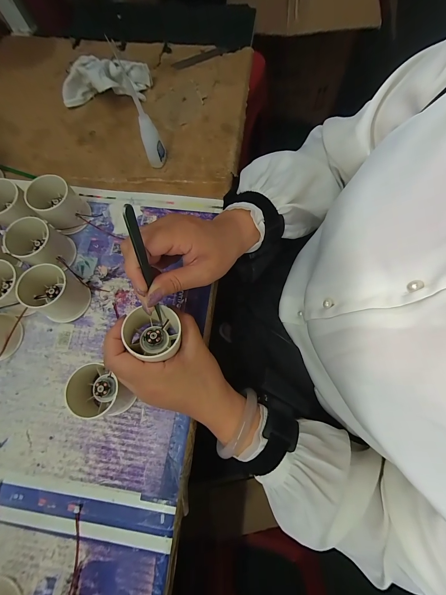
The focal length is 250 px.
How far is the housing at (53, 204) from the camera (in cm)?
32.0
